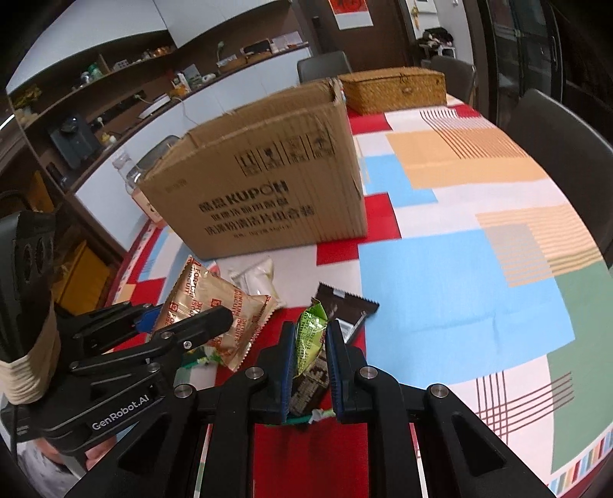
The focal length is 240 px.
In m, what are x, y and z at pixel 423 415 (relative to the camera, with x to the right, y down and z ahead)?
(0.039, 0.052, 0.062)

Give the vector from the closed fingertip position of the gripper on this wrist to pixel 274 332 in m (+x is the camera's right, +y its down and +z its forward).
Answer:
(-0.036, 0.030, 0.094)

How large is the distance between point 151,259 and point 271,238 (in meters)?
0.29

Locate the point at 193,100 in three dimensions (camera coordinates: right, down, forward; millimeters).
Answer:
(-882, -1238, 1304)

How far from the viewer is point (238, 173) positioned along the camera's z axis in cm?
19.5

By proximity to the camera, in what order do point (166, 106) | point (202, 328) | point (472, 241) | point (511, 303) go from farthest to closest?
point (166, 106)
point (472, 241)
point (511, 303)
point (202, 328)

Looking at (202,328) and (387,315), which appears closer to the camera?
(202,328)

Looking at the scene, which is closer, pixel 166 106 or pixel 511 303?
pixel 511 303

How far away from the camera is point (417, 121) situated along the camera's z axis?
40.1 centimetres

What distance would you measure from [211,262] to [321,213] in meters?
0.18

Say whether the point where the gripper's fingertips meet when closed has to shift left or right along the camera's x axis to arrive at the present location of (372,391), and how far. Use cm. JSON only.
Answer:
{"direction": "right", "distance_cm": 2.0}

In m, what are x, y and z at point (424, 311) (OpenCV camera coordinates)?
(0.101, 0.042, 0.190)

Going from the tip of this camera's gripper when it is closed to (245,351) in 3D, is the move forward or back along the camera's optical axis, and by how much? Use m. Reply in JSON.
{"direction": "forward", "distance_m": 0.040}

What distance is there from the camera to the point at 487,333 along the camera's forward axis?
0.512 feet

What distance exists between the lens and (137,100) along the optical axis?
115.0cm

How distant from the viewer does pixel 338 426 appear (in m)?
0.15

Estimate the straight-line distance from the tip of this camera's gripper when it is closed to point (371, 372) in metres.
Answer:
0.06

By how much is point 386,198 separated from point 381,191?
0.02 m

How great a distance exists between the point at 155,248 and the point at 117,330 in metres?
0.35

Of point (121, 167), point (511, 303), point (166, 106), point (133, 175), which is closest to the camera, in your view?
point (511, 303)

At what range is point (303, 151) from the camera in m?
0.17

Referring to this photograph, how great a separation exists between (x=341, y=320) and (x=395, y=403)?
0.439 feet

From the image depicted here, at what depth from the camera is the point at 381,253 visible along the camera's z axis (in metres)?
0.24

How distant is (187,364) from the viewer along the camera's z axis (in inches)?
8.83

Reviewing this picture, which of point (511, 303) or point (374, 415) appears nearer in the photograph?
point (374, 415)

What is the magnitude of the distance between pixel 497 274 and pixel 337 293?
0.544ft

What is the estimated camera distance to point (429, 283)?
20.3 centimetres
